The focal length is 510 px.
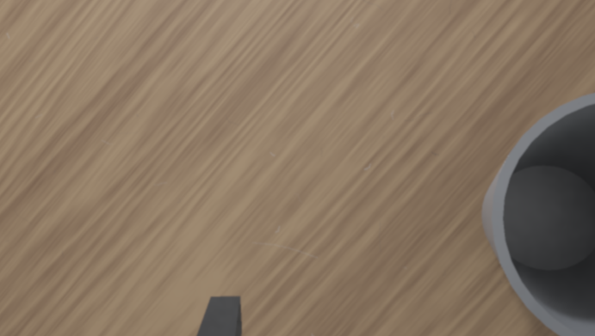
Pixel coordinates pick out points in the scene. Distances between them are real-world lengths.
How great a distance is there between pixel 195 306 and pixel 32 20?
0.643 feet

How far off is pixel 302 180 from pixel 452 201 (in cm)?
7.3

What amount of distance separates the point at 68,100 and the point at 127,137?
45 millimetres

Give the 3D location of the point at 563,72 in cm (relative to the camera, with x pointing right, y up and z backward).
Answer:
(12.3, 4.4, -23.8)

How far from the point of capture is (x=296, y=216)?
0.258 meters

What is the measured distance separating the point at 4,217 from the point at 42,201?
0.027 m

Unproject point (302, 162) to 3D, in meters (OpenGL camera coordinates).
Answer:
(0.003, 0.003, -0.259)

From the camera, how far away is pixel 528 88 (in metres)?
0.241

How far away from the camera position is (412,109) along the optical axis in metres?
0.250

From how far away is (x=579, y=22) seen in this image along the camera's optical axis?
23.8 cm

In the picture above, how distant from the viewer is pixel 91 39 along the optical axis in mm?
290

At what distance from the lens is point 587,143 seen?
19.2 centimetres

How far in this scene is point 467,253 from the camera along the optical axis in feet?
0.789

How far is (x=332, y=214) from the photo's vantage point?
0.834 ft

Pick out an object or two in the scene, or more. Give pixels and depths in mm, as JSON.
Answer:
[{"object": "cup", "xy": [579, 222], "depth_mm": 228}]
